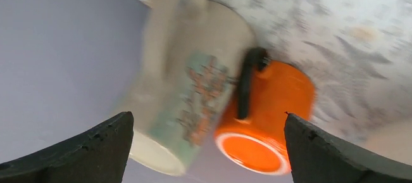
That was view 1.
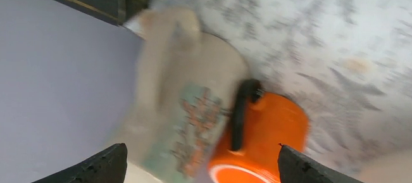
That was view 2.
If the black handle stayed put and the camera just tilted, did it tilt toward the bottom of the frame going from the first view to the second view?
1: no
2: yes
1

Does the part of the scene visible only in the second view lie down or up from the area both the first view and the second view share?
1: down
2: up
2

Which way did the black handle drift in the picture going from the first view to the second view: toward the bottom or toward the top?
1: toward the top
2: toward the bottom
2

